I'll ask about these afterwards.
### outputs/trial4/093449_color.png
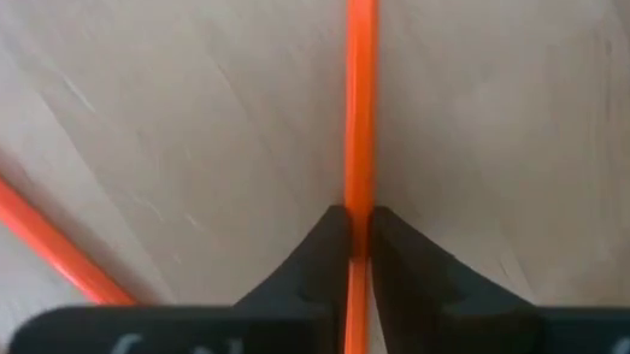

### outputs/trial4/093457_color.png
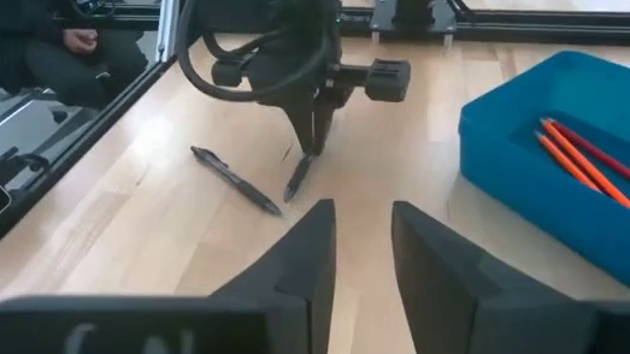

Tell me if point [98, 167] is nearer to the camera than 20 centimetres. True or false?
False
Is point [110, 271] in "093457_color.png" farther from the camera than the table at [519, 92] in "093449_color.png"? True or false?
True
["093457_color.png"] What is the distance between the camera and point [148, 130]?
About 46.9 centimetres
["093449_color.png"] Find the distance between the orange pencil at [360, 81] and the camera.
About 9.3 centimetres
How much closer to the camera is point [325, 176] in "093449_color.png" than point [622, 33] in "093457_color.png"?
41.4 centimetres
